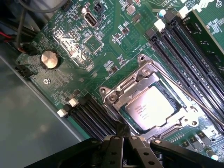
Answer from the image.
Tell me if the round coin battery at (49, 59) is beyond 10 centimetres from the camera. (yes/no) Yes.
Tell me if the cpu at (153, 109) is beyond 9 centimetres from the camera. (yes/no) Yes.
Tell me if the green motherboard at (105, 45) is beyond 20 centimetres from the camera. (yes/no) No.
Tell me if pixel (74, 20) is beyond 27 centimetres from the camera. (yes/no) No.
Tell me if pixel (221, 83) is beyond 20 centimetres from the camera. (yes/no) No.
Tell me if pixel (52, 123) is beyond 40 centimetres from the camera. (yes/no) No.
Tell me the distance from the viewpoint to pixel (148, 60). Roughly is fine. 14 centimetres.
